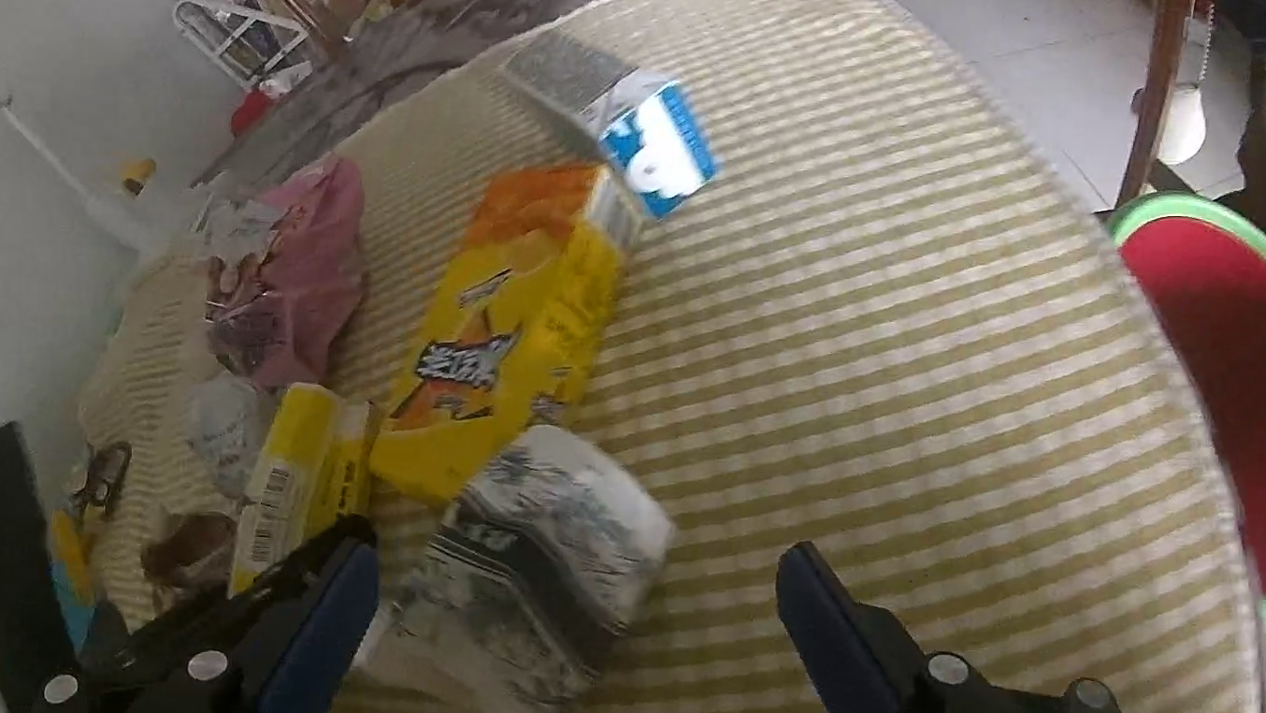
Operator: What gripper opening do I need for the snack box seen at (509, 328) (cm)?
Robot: about 6.7 centimetres
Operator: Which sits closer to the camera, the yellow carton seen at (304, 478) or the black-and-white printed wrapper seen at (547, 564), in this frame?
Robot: the black-and-white printed wrapper
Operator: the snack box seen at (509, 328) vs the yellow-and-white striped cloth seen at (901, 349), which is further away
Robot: the snack box
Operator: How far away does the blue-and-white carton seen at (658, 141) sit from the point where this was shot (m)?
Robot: about 0.195 metres
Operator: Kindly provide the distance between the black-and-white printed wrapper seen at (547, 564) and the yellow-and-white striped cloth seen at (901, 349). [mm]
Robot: about 123 millimetres
